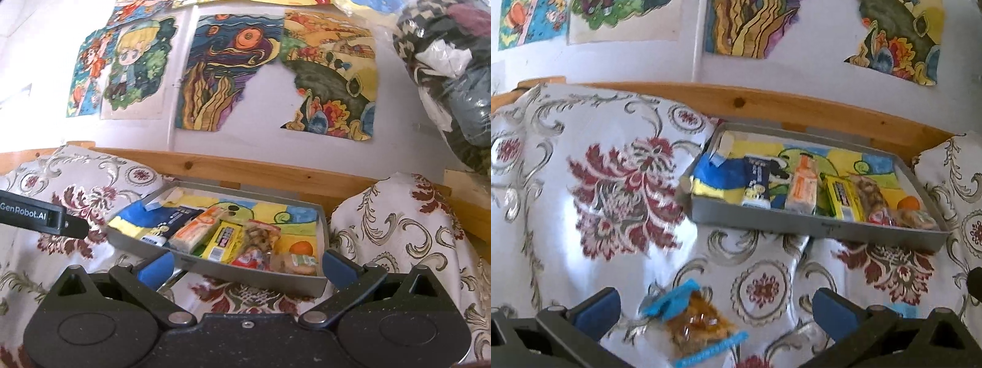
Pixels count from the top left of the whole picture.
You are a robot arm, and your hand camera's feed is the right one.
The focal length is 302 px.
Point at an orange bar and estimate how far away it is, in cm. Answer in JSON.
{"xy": [804, 187], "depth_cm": 38.3}
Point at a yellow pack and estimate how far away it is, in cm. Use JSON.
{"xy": [845, 196], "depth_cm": 37.9}
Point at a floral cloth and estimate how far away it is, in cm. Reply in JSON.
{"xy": [617, 187], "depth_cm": 34.6}
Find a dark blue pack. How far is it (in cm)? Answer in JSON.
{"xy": [757, 182], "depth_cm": 41.4}
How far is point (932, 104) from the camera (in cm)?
52.2
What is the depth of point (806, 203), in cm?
36.1
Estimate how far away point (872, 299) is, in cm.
29.3
